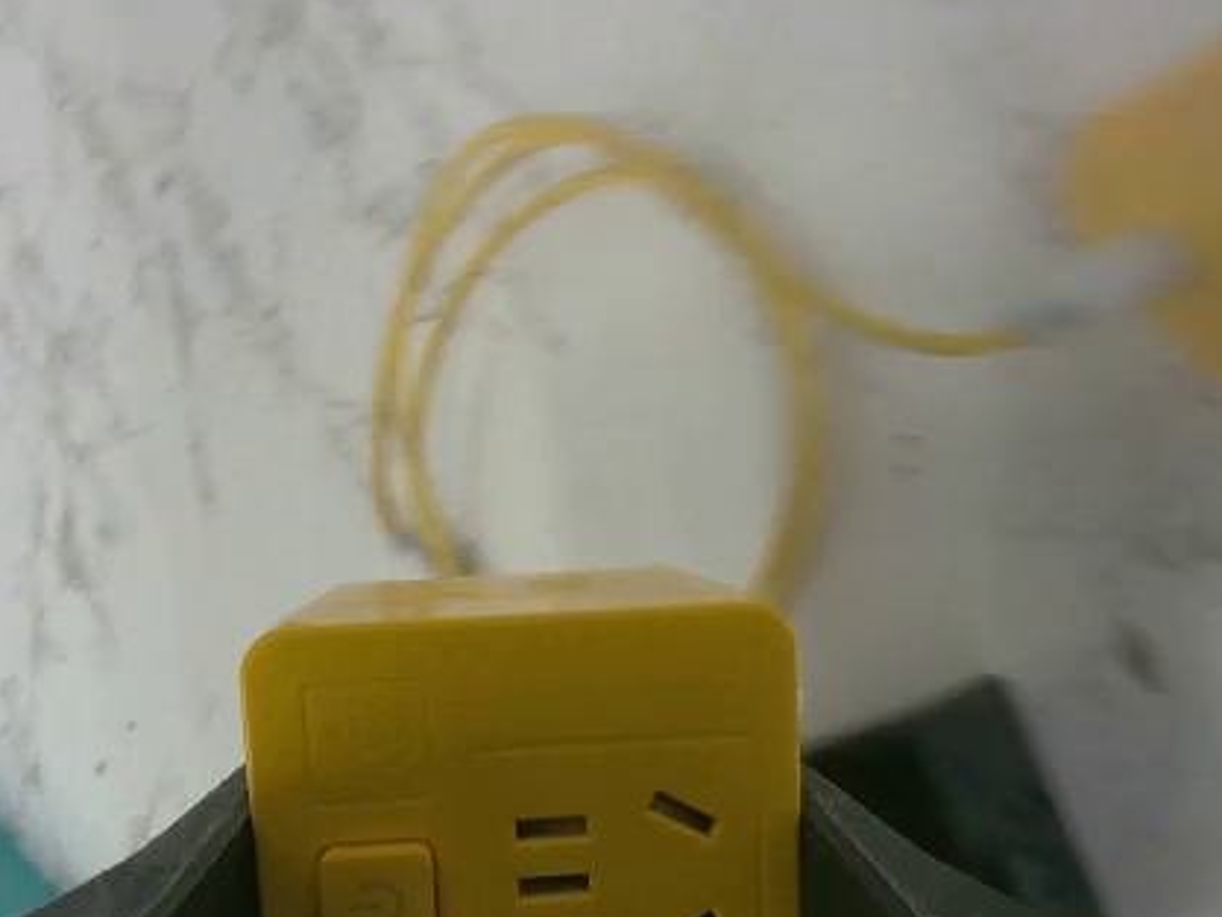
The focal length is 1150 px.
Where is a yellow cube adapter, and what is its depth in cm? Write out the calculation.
Pixel: (523, 786)
Edge pixels: (263, 877), (794, 834)
Apparent size = sqrt((794 - 263)^2 + (877 - 834)^2) = 533 px
Physical size ≈ 5.6 cm
Depth = focal length * physical size / apparent size = 1150 * 5.6 / 533 = 12.1 cm
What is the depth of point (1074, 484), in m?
0.204
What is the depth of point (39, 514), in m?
0.386
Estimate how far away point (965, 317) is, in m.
0.212
